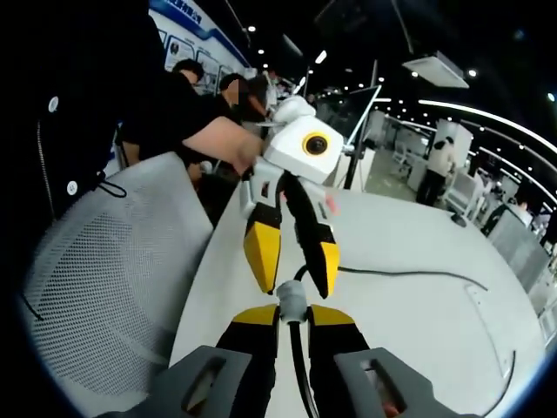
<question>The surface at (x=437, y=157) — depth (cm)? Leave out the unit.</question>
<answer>226.7</answer>
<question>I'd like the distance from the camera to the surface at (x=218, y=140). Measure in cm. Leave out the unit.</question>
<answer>25.9</answer>
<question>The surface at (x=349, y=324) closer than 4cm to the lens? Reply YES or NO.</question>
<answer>NO.</answer>
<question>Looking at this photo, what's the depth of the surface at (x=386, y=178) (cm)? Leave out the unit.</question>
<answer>358.0</answer>
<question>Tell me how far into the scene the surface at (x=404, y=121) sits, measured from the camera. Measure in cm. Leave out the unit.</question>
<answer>400.0</answer>
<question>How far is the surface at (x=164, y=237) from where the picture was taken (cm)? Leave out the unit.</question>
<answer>22.6</answer>
